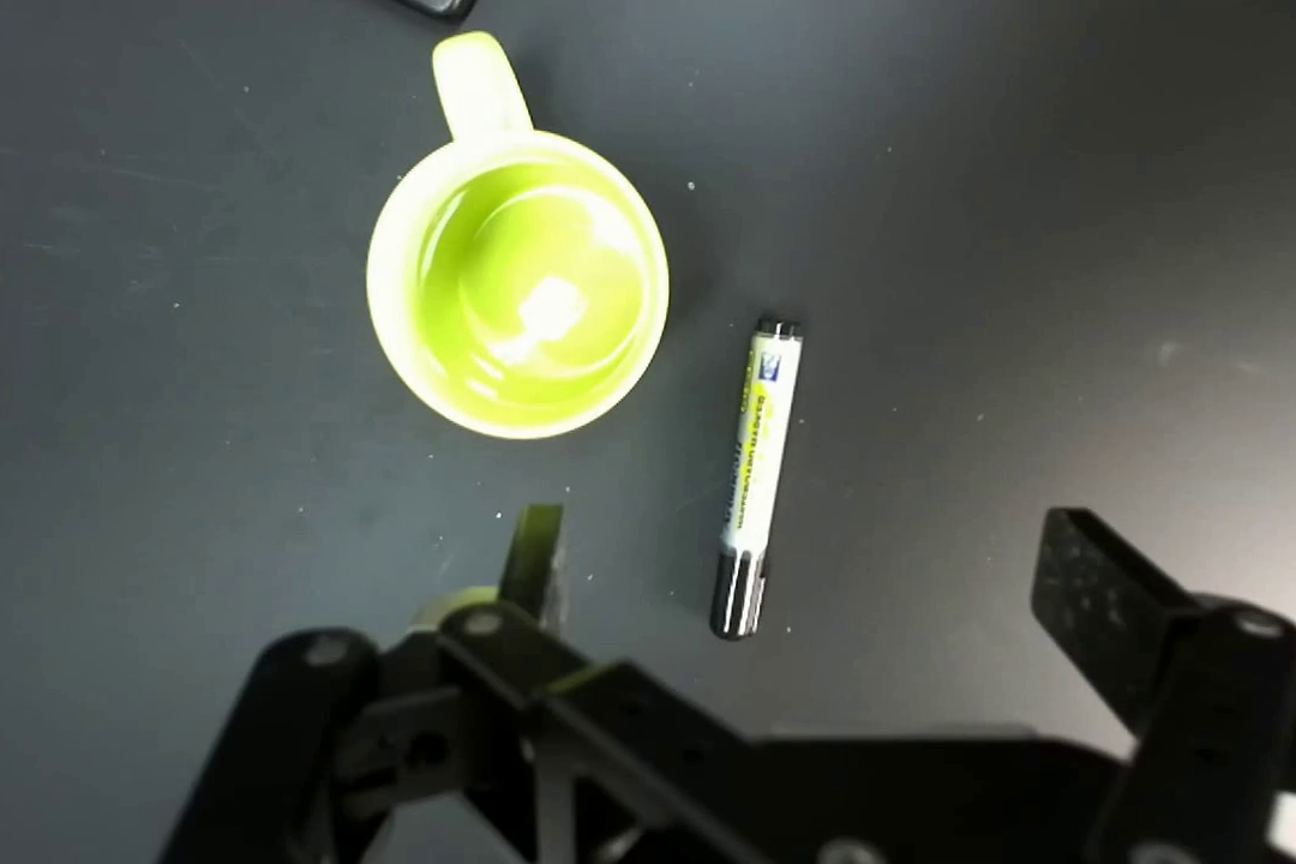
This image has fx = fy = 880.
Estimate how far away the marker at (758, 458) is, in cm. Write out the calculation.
True size ≈ 12.7 cm
Edges: (730, 638), (780, 320)
Apparent size = √((780 − 730)² + (638 − 320)²) = 322 px
Depth = focal length × true size ÷ apparent size = 880 × 12.7 ÷ 322 = 34.7 cm
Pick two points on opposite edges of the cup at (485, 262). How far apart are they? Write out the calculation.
True size ≈ 8.3 cm
Edges: (386, 356), (599, 156)
Apparent size = √((599 − 386)² + (356 − 156)²) = 292 px
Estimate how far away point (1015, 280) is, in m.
0.34
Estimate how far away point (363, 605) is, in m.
0.38
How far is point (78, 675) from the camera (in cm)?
38.7
